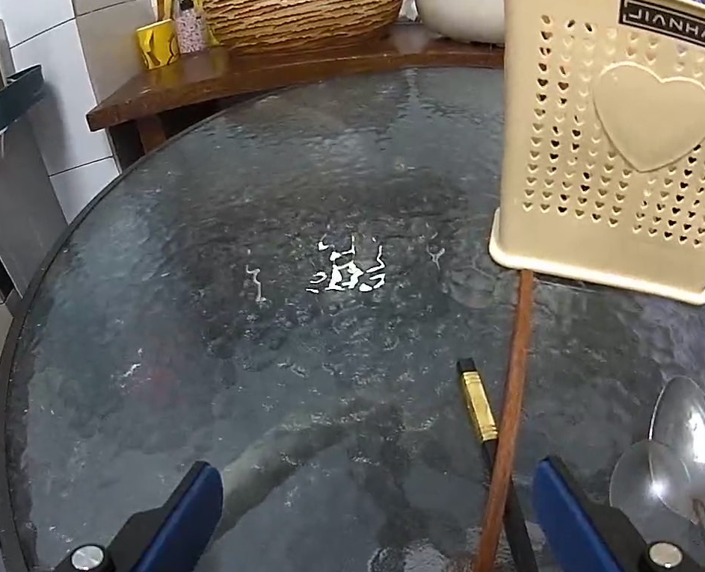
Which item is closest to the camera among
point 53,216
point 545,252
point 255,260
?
point 545,252

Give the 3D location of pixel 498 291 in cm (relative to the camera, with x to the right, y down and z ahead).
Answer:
(7.5, 0.2, 22.9)

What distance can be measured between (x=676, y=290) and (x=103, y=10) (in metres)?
1.02

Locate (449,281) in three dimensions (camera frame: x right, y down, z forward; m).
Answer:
(0.051, -0.003, 0.239)

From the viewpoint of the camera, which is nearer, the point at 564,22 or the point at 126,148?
the point at 564,22

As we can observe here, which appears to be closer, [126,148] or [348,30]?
[348,30]

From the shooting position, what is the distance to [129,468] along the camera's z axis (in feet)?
0.55

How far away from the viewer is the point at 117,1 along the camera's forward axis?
2.477 feet

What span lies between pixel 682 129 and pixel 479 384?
0.15 meters

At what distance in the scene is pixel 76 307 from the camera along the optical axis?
258 mm

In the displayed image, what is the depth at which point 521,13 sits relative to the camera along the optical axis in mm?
154

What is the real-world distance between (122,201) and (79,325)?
159 millimetres

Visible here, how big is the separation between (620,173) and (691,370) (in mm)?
101

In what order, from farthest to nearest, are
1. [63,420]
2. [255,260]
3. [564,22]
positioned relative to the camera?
[255,260], [63,420], [564,22]

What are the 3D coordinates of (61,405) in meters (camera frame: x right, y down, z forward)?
(-0.152, 0.057, 0.197)

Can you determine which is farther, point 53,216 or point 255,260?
point 53,216

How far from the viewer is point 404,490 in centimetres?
15.3

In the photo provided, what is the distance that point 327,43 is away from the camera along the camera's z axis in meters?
0.72

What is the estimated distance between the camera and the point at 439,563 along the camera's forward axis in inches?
5.11

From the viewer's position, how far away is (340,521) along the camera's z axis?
14.6 centimetres

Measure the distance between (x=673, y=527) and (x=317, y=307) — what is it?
0.19 meters

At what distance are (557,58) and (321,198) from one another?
7.63 inches

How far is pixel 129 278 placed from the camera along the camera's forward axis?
0.897 ft
